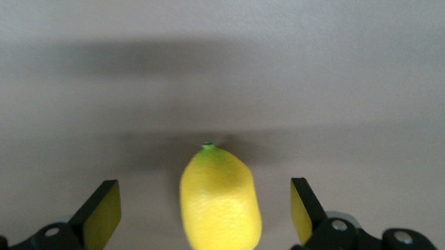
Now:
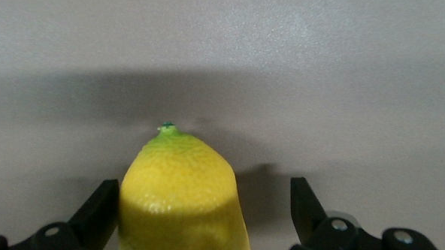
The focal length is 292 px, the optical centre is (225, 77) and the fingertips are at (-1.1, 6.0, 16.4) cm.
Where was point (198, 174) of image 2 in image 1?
[231, 178]
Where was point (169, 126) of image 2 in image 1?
[210, 145]
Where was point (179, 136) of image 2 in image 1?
[217, 151]
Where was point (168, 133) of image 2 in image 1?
[210, 149]
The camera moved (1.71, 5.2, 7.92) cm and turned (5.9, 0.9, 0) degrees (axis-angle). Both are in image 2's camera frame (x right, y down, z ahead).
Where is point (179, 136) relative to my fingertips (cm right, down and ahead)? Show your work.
Match in image 1: (217, 151)
Lens distortion: small
With the camera's turn undone = (217, 151) rotated by (-5.9, -0.9, 0) degrees = (212, 184)
Shift in y = 184 - 136 = 48 px
Pixels from centre = 184 - 77 = 107 px
Depth = (focal length · move down - pixels from centre · move ahead) / shift = (292 · 5.2 - 107 · 7.92) / 48 = (1518.4 - 847.44) / 48 = 670.96 / 48 = 14.0 cm
Right of the camera = (x - centre x) · depth / focal length = (179 - 225) · 14.0 / 292 = -2.2 cm
Down from the camera = (y - centre y) · depth / focal length = (136 - 77) · 14.0 / 292 = 2.8 cm
Offset = (right, down, depth) - fingertips = (-2.2, 2.8, 14.0) - (-1.1, 6.0, 16.4) = (-1.1, -3.2, -2.4) cm
Between the fingers? no
